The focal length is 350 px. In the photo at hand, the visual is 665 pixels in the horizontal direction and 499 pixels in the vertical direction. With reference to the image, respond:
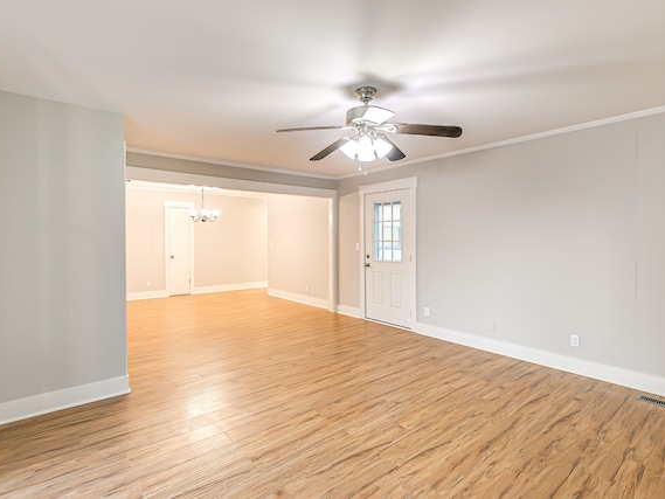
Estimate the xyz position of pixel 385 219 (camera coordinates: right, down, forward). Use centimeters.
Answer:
(83, -49, 556)

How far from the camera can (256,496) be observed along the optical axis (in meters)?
1.85

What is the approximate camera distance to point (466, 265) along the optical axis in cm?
450

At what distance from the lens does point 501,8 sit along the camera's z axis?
1.71 metres

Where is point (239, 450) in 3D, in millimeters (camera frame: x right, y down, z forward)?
(-612, 1310, 2250)

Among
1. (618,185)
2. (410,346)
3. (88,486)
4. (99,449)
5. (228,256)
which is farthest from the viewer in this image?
(228,256)

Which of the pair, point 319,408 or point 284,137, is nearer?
point 319,408

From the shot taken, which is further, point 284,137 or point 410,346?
point 410,346

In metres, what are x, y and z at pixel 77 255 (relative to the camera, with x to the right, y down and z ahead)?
(-2.16, 0.05, 2.88)

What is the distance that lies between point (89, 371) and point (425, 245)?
410 cm

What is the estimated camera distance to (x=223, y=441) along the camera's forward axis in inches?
92.6

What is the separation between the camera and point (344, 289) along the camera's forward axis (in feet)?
20.8

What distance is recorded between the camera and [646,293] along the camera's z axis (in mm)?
3193

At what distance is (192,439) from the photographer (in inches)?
92.9

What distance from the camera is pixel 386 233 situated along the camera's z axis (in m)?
5.53

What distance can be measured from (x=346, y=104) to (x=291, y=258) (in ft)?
16.7

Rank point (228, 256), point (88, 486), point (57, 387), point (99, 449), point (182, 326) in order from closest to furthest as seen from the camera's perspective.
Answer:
point (88, 486) < point (99, 449) < point (57, 387) < point (182, 326) < point (228, 256)

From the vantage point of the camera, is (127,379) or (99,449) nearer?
(99,449)

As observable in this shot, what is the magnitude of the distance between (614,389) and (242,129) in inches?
169

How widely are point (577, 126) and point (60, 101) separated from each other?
472 cm

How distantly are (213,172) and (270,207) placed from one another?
339 centimetres

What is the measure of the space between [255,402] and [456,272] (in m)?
3.01

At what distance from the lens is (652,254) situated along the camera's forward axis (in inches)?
125
